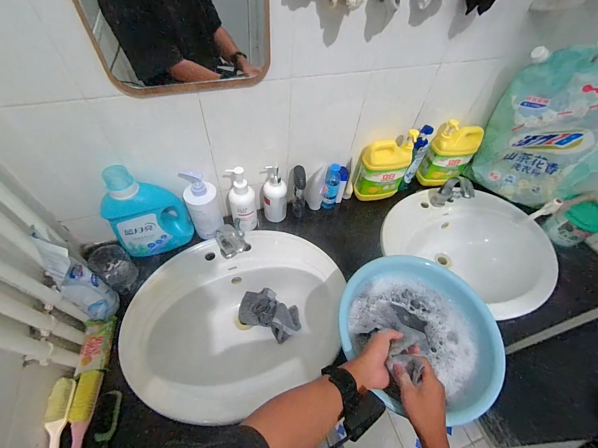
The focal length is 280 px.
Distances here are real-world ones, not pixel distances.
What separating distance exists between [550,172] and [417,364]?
815 millimetres

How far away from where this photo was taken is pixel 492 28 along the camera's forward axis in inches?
25.88

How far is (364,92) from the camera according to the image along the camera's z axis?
2.311 ft

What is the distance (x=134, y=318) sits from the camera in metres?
0.659

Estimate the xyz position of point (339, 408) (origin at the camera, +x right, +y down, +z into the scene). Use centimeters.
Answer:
(6.5, 29.1, 44.0)

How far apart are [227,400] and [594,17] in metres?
1.402

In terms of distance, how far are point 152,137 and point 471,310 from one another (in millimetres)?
830

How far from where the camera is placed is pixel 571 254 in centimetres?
93.0

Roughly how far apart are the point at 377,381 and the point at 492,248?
2.309 feet

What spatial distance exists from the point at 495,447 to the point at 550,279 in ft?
2.858

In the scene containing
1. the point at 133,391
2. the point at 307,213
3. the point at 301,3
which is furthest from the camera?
the point at 307,213

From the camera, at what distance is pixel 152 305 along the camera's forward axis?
0.684m

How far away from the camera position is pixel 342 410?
1.444ft

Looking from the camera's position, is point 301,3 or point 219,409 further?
point 219,409

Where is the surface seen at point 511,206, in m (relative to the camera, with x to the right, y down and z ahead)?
(0.715, -0.060, 0.938)

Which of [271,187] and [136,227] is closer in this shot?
[136,227]

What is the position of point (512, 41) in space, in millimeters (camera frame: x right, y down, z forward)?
(547, -470, 714)

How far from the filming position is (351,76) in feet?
2.165

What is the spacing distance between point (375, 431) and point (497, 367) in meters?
0.915

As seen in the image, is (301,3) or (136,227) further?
(136,227)

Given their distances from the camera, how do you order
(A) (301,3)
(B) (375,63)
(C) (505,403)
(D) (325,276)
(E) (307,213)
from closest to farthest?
(A) (301,3), (B) (375,63), (D) (325,276), (E) (307,213), (C) (505,403)

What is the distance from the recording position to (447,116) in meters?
0.859

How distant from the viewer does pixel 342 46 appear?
59.3 cm
